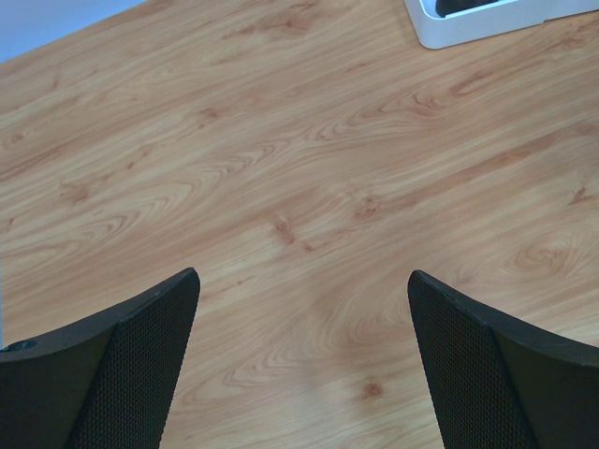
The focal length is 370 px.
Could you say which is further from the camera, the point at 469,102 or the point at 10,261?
the point at 10,261

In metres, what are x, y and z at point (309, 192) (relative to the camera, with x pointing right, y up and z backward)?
(0.004, 0.037, -0.384)

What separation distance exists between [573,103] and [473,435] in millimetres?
405

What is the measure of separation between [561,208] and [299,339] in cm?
27.2

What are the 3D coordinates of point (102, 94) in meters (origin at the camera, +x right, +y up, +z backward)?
(-0.271, 0.178, -0.482)

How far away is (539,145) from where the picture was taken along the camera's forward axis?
0.361 meters

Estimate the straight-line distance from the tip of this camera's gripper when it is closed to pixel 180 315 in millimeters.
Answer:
49

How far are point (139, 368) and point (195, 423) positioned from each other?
275mm

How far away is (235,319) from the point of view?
0.352m

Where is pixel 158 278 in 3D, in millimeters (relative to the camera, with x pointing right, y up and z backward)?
(-154, -53, -379)

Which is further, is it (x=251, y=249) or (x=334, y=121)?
(x=334, y=121)

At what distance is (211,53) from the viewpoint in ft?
1.553

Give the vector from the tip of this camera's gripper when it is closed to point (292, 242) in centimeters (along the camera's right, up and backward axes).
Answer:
(-1.2, 0.5, -22.0)

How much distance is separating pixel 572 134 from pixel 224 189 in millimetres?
362

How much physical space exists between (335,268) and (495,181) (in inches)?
7.07

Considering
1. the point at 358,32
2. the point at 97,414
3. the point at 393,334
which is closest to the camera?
the point at 97,414

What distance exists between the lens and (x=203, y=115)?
1.448 ft

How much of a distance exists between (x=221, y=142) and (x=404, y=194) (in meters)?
0.215

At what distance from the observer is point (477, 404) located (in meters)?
0.089

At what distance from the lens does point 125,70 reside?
1.604ft

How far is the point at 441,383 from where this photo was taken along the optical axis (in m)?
0.112

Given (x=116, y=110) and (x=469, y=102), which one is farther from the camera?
(x=116, y=110)

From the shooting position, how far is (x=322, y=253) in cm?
36.0

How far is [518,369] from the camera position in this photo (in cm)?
7.1

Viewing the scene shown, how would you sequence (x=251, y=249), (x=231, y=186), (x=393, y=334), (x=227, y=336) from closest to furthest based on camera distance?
(x=393, y=334) < (x=227, y=336) < (x=251, y=249) < (x=231, y=186)

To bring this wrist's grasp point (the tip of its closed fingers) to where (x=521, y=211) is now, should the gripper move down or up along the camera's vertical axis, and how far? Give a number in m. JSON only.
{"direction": "up", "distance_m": 0.035}

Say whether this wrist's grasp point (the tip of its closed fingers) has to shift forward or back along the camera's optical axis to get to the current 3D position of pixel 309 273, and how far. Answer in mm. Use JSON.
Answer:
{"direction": "forward", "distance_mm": 207}
